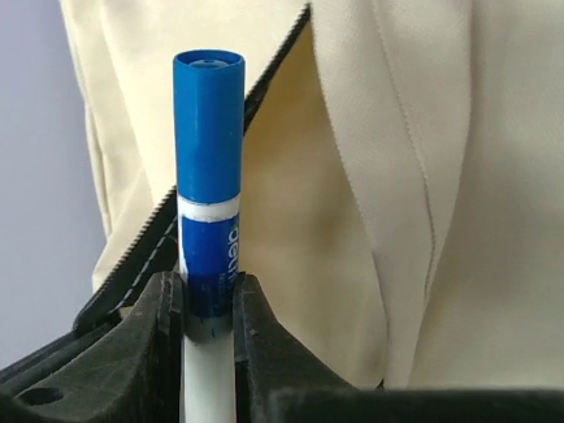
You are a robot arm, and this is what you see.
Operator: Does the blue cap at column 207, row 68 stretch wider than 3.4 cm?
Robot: no
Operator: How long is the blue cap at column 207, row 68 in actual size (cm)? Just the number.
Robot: 3.2
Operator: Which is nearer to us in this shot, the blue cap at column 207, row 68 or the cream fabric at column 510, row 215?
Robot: blue cap
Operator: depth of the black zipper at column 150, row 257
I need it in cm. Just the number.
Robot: 16.5
